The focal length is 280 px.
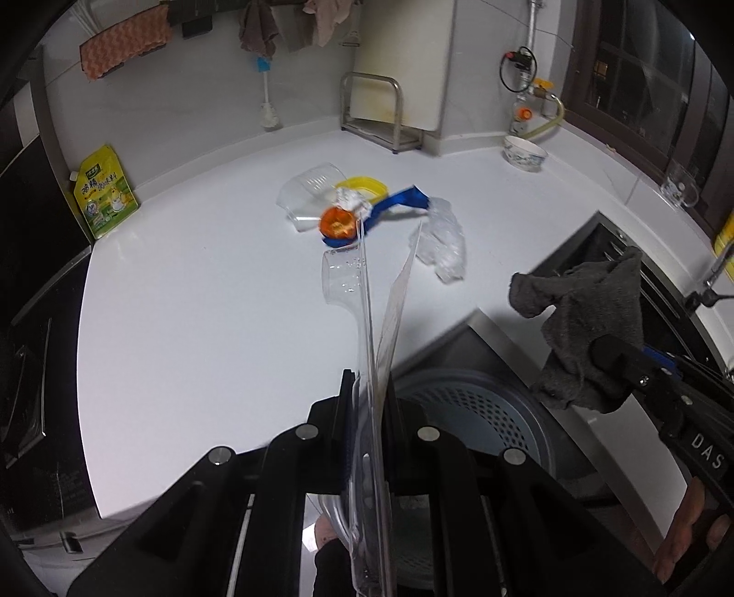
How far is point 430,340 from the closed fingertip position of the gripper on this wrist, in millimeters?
152

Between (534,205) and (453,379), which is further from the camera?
(534,205)

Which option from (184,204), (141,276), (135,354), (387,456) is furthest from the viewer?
(184,204)

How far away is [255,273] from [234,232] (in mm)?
102

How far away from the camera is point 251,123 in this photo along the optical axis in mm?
499

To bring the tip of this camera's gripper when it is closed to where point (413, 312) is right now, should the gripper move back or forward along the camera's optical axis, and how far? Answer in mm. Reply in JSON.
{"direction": "forward", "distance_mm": 157}

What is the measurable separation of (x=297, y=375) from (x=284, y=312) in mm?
72

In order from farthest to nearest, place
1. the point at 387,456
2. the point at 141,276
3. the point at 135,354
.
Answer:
the point at 141,276 → the point at 135,354 → the point at 387,456

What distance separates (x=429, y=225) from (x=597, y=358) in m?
0.24

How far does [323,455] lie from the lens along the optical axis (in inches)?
2.91

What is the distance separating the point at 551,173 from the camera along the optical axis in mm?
571

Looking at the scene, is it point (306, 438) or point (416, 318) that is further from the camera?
point (416, 318)

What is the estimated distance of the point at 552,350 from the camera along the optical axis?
0.13 m

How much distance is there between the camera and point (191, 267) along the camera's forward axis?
1.050 feet

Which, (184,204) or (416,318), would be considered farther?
(184,204)

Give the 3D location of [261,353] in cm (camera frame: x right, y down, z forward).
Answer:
(-10.1, 4.3, 25.3)

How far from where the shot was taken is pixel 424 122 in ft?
1.45

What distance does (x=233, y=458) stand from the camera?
0.216 ft

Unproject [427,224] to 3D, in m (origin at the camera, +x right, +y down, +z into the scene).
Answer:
(0.071, -0.099, 0.320)

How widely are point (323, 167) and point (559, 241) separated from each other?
396mm

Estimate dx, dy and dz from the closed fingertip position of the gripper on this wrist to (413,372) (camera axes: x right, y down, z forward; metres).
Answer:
(0.054, 0.040, 0.188)

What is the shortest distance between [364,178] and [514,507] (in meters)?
0.46

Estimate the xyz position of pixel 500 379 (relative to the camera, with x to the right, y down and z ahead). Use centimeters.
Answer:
(16.2, 8.7, 30.8)

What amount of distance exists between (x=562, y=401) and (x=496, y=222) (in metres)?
0.34

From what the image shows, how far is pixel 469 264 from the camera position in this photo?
336 mm

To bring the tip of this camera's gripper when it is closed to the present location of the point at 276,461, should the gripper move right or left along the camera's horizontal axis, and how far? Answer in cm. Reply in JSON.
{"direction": "left", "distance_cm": 2.5}

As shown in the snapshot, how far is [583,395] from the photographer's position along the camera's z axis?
0.399 feet
